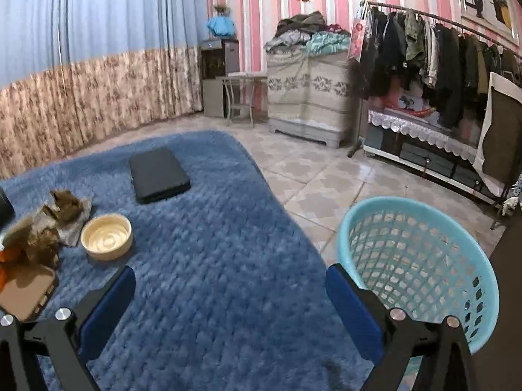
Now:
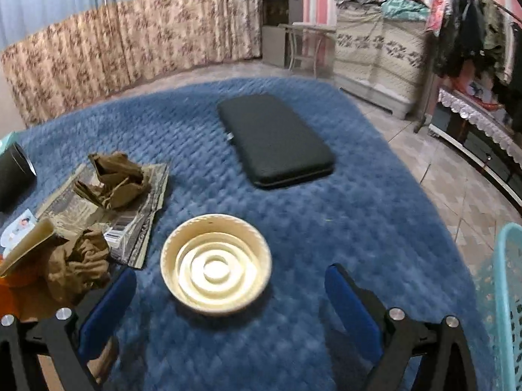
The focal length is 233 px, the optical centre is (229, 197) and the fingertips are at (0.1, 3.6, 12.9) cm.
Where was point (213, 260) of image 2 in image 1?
[107, 237]
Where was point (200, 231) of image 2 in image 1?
[102, 224]
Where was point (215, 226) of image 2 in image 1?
[109, 221]
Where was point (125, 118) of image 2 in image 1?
[72, 172]
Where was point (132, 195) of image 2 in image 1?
[73, 213]
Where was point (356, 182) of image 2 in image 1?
[201, 192]
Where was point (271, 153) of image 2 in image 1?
[150, 183]
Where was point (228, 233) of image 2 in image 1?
[115, 224]
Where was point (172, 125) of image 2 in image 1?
[101, 175]
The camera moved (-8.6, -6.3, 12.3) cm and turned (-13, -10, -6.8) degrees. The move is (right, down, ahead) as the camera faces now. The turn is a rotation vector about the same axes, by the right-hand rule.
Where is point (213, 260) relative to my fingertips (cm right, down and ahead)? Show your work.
In image 1: (107, 237)
Lens distortion: significant, but it mostly cancels in the depth
Without the rotation = (107, 237) rotated by (13, 10, 6.8) degrees = (155, 172)
Disparity in y = 172 - 260 = -88 px
Pixels from centre = 172 - 197 = -25 px
Depth = (focal length * move down - pixels from centre * move ahead) / disparity = (233 * (-6.3) - (-25) * 12.3) / (-88) = (-1467.9 - (-307.5)) / (-88) = -1160.4 / (-88) = 13.2 cm
Right of the camera: about -1.0 cm
Down from the camera: about 3.7 cm
From the fingertips = (right, down, depth) - fingertips = (-1.0, 3.7, 13.2) - (0.1, 3.6, 12.9) = (-1.1, 0.1, 0.3) cm
Would closing now pinch that exact spot? yes
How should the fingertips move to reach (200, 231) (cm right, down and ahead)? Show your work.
In image 1: (102, 224)
Lens distortion: significant, but it mostly cancels in the depth
Without the rotation = (102, 224) rotated by (13, 10, 6.8) degrees = (151, 159)
Disparity in y = 159 - 231 = -72 px
Pixels from centre = 159 - 197 = -38 px
Depth = (focal length * move down - pixels from centre * move ahead) / disparity = (233 * (-6.3) - (-38) * 12.3) / (-72) = (-1467.9 - (-467.4)) / (-72) = -1000.5 / (-72) = 13.9 cm
Right of the camera = (x - centre x) * depth / focal length = (200 - 229) * 13.9 / 233 = -1.7 cm
Down from the camera = (y - centre y) * depth / focal length = (231 - 197) * 13.9 / 233 = 2.0 cm
From the fingertips = (right, down, depth) - fingertips = (-1.7, 2.0, 13.9) - (0.1, 3.6, 12.9) = (-1.8, -1.6, 1.0) cm
Would closing now pinch that exact spot? maybe
